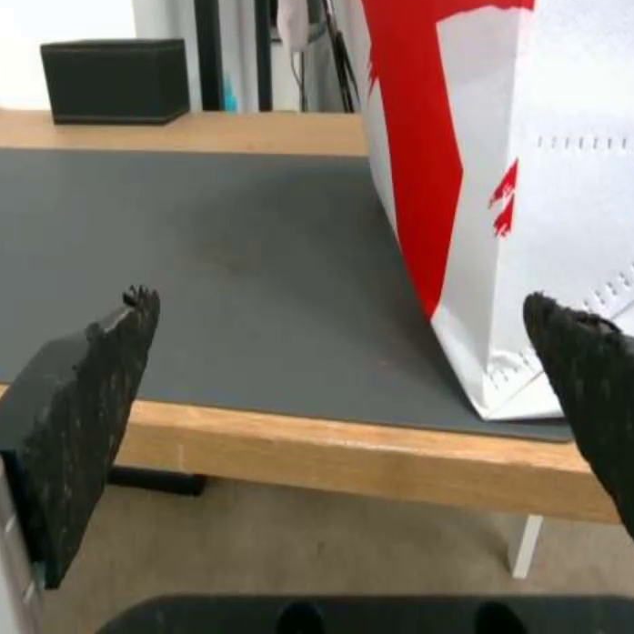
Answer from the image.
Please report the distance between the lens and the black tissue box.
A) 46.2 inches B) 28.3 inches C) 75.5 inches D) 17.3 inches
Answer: B
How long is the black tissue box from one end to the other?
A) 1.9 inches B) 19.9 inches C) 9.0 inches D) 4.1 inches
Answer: C
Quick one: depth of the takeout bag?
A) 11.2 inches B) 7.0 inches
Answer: B
